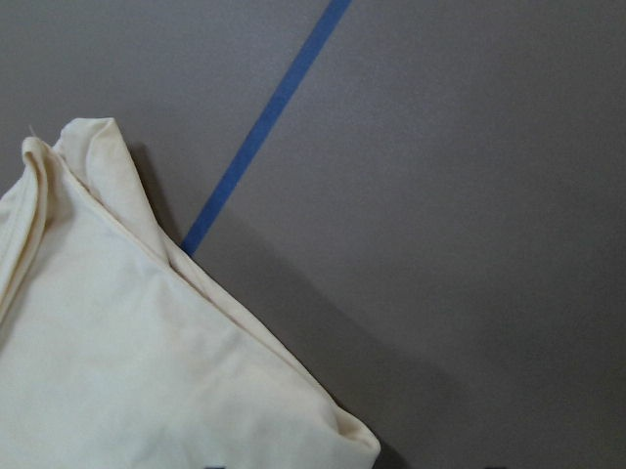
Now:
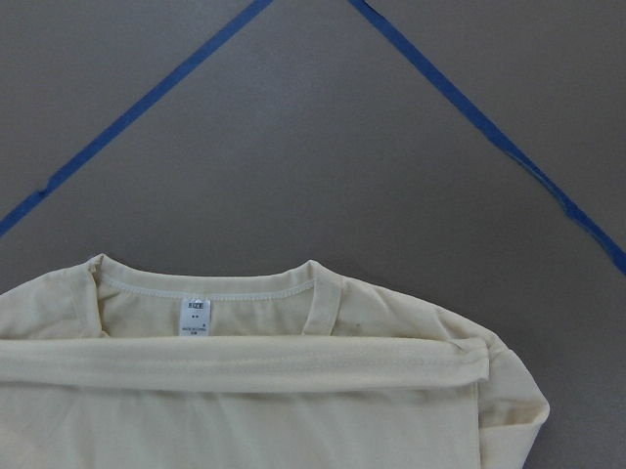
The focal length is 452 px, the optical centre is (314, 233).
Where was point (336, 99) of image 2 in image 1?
[508, 100]
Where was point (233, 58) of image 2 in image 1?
[321, 93]
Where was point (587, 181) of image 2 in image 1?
out of view
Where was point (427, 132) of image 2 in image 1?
out of view
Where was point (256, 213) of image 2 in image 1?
[424, 326]
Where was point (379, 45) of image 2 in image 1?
out of view
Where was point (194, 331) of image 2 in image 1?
out of view
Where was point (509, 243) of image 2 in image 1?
out of view
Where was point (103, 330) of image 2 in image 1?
out of view
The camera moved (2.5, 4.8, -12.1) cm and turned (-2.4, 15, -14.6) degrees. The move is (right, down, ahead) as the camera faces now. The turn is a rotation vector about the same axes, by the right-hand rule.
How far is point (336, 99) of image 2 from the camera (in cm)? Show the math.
Match in image 1: (508, 100)
Lens distortion: small
Without the rotation = (508, 100) rotated by (2.4, -15, 14.6) degrees = (409, 126)
Parallax in x = 409 - 336 = 73 px
Pixels from centre = 409 - 314 = 95 px
Depth = (focal length * move right - pixels from centre * move ahead) / parallax = (452 * 2.5 - 95 * (-12.1)) / 73 = (1130 - (-1149.5)) / 73 = 2279.5 / 73 = 31.2 cm
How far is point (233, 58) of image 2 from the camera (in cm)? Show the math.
Match in image 1: (321, 93)
Lens distortion: small
Without the rotation = (321, 93) rotated by (2.4, -15, 14.6) degrees = (240, 60)
Parallax in x = 240 - 233 = 7 px, too small to triangulate
Estimated depth ≈ 33.3 cm
